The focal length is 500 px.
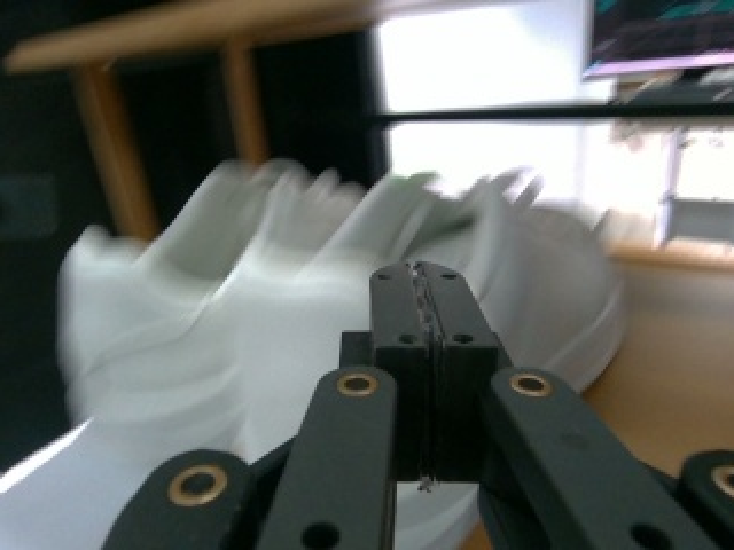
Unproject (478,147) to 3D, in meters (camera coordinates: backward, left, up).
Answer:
(-1.536, -0.344, 0.393)

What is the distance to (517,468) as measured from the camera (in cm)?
6.4

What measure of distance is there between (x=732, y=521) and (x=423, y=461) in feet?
0.15

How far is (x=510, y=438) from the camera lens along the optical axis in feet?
0.22

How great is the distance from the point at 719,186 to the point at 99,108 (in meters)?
1.98

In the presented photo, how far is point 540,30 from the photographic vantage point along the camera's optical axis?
4.554ft

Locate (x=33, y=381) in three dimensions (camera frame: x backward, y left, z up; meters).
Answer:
(-1.175, 0.791, -0.253)

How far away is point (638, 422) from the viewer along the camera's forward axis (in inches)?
8.44

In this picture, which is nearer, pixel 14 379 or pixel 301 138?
pixel 14 379

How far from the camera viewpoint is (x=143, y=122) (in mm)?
1276

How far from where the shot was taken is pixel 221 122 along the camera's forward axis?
1479 mm

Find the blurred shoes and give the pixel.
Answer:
[264,285]

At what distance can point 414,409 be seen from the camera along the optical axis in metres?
0.08

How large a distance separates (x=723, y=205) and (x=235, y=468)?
1921 millimetres

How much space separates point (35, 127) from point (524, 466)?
1.32 meters

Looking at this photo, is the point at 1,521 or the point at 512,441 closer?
the point at 512,441

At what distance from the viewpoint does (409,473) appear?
0.275 ft

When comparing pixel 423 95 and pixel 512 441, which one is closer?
pixel 512 441
